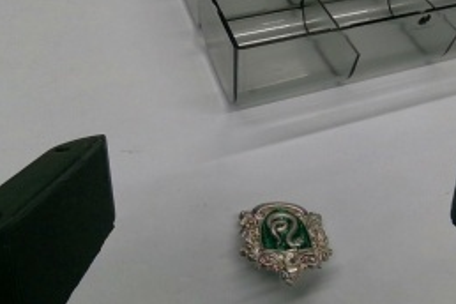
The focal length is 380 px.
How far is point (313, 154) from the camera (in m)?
0.18
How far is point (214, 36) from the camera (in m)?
0.18
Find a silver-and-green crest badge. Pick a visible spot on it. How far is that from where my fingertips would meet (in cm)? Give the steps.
Where the fingertips would meet: pixel (292, 170), depth ≈ 11.2 cm
Silver-and-green crest badge: pixel (285, 237), depth ≈ 14.3 cm
Ahead = object depth - fingertip depth = 14.3 - 11.2 = 3.1 cm
Right of the fingertips ≈ 0.0 cm
Down from the fingertips ≈ 2.7 cm
Total distance = √(ahead² + right² + down²) = √(3.1² + 0.0² + 2.7²) = 4.1 cm
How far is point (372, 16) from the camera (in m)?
0.24
